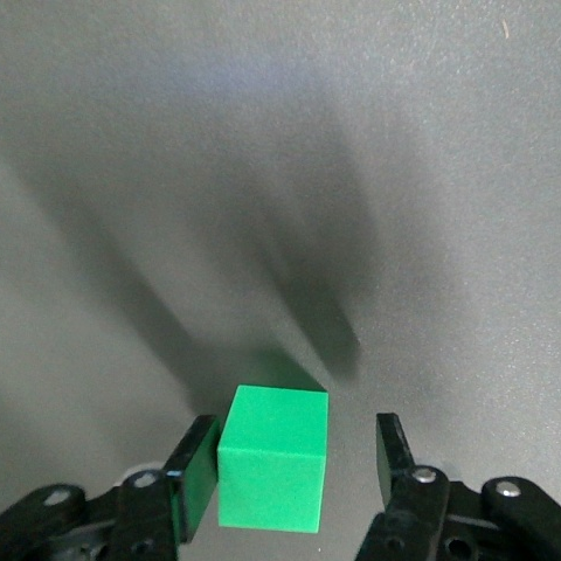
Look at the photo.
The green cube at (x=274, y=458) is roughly 3.4 centimetres across.
